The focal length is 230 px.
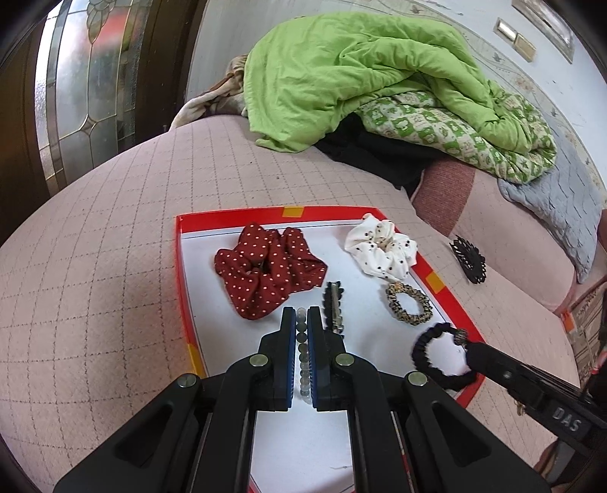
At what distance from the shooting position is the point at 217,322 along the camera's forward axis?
0.164 meters

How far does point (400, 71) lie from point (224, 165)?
17.28 inches

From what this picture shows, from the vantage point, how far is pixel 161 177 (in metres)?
0.271

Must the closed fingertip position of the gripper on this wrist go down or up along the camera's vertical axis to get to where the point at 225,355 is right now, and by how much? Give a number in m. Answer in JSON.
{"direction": "down", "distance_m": 0.037}

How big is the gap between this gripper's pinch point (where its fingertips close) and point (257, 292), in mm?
49

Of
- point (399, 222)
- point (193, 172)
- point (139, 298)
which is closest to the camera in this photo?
point (139, 298)

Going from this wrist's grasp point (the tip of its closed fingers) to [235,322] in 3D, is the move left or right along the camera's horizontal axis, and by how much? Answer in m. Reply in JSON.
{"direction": "left", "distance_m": 0.050}

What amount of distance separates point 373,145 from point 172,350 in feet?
1.649

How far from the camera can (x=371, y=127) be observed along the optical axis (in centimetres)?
42.9

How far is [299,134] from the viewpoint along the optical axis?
0.386m

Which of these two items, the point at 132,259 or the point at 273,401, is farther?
the point at 132,259

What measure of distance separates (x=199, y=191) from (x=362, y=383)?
0.941ft

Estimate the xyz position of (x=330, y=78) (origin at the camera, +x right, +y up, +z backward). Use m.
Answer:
(0.054, 0.327, -0.342)

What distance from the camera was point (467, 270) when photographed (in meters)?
0.353

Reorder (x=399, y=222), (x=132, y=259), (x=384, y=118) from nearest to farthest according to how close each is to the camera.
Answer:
(x=132, y=259)
(x=399, y=222)
(x=384, y=118)

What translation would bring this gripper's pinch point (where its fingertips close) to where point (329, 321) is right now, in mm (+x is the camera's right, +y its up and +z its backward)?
(24, -22, -58)

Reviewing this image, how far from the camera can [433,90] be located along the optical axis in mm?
388

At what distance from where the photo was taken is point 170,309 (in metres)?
0.162

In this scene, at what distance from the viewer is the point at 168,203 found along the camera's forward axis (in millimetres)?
243

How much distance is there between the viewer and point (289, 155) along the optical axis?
0.401 meters

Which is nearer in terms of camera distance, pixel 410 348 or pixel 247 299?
pixel 247 299

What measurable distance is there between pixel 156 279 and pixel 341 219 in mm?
230

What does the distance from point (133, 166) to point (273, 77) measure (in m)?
0.309

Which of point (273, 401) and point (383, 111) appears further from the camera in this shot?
point (383, 111)

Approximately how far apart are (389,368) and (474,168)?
49.8cm

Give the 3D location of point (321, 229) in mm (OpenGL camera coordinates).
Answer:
(24, 30, -281)

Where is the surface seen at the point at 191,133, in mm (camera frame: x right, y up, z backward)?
(-216, 237, -378)
